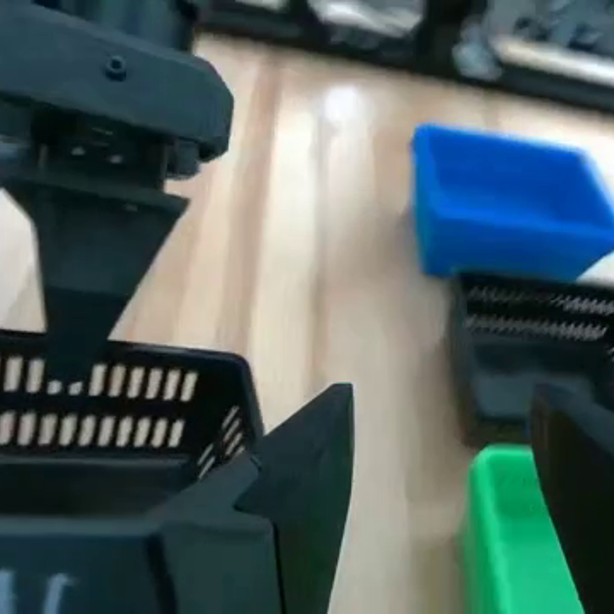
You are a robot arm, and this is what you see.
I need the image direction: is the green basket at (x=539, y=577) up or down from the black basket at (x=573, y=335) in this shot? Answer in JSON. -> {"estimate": "down"}
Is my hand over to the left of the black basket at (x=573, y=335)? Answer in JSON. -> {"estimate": true}
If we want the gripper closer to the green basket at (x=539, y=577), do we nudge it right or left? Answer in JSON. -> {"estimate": "right"}
